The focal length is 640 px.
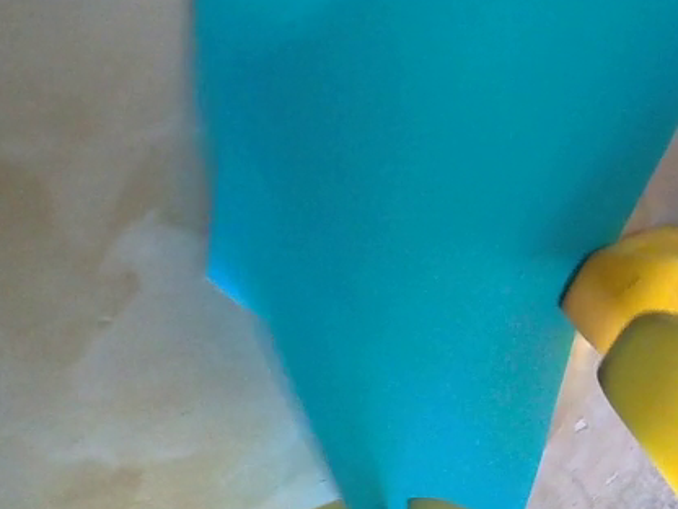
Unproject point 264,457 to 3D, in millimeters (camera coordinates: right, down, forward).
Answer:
(-10, 29, 91)

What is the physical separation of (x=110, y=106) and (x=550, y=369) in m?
0.116

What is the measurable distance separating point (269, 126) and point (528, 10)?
3.9 cm

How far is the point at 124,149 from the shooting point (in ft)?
0.191

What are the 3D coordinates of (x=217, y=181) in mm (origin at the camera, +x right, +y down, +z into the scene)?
(-12, -7, 65)

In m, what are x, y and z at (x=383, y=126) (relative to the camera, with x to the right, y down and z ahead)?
(0.005, -0.014, 0.074)

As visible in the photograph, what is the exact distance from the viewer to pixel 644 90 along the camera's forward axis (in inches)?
4.38

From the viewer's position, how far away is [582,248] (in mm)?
125

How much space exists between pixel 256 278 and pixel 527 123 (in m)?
0.046

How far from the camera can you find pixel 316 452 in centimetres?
9.9

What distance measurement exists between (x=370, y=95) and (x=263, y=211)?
0.67 inches

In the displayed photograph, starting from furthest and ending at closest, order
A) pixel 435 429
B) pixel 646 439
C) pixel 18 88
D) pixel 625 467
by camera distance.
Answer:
1. pixel 625 467
2. pixel 435 429
3. pixel 646 439
4. pixel 18 88

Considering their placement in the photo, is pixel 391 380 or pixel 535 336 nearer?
pixel 391 380

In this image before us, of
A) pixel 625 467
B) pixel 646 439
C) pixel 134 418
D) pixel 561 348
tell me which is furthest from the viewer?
pixel 625 467

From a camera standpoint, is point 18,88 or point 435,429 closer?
point 18,88

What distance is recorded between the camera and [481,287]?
105 mm

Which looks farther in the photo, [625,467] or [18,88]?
[625,467]

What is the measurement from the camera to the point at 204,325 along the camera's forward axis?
73 millimetres

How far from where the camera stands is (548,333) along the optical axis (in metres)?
0.132

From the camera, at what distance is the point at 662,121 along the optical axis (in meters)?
0.122

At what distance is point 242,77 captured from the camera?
2.38 inches

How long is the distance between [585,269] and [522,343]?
0.78 inches
